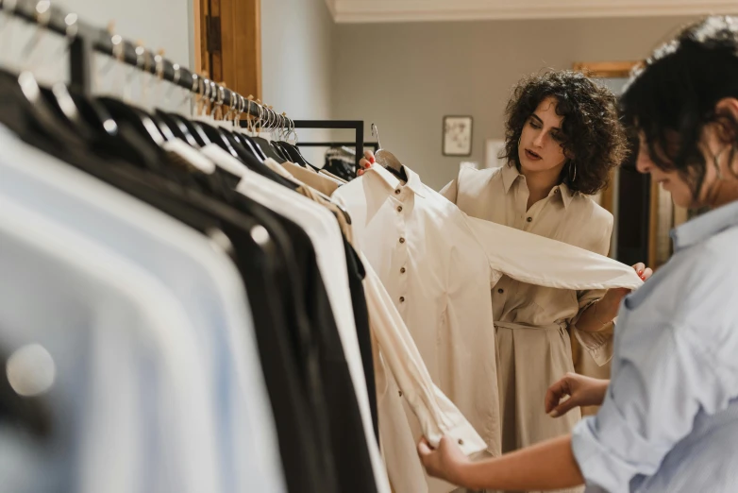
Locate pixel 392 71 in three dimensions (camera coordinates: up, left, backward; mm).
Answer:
(1150, -152, -3680)

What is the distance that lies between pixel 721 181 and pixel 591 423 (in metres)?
0.30

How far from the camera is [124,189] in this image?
37 cm

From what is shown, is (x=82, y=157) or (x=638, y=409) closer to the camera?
(x=82, y=157)

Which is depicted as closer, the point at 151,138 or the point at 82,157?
the point at 82,157

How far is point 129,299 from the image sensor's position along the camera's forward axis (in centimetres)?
31

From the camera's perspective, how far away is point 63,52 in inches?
28.2

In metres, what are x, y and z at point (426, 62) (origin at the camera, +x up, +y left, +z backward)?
(1.19, -0.37, -3.64)

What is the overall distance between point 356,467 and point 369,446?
2 centimetres

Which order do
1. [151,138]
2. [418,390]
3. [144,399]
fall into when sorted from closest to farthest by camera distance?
[144,399], [151,138], [418,390]

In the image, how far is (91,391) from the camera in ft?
1.05

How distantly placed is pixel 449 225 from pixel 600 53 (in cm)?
303

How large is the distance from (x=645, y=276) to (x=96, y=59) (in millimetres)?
1138

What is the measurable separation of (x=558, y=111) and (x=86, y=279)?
3.85ft

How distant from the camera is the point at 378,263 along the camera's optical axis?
1.01 meters

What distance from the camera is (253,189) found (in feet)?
1.82

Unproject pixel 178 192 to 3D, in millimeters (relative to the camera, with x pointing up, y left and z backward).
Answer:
(40, 141, -416)

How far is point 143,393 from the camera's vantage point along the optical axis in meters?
0.31

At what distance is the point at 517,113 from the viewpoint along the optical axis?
1.41 meters

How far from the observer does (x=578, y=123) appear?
1259 millimetres

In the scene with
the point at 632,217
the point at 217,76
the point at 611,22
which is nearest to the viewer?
the point at 217,76

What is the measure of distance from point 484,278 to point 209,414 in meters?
0.78

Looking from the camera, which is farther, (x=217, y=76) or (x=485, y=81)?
(x=485, y=81)
